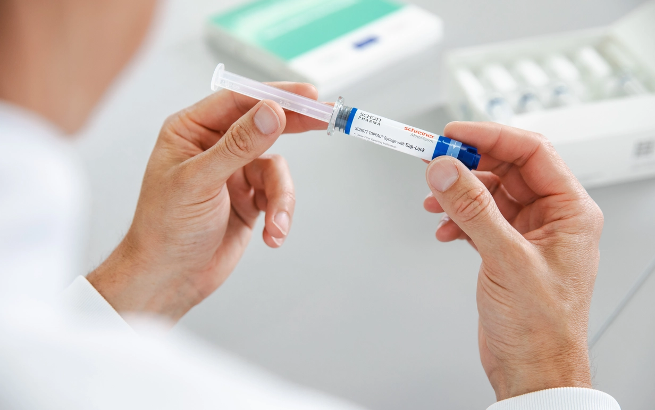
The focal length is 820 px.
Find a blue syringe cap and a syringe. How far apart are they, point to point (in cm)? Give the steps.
Blue syringe cap: at (457, 152), depth ~ 48.5 cm
Syringe: at (353, 121), depth ~ 49.4 cm
Difference in the image plane ~ 6.4 cm
Depth difference = 49.4 - 48.5 = 0.9 cm
Distance = sqrt(difference in the image plane**2 + depth difference**2) = sqrt(6.4**2 + 0.9**2) = 6.5 cm
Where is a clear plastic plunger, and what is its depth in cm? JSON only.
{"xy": [270, 93], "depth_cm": 50.9}
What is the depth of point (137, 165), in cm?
67.2
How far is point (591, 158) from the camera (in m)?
0.602
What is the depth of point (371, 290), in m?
0.570
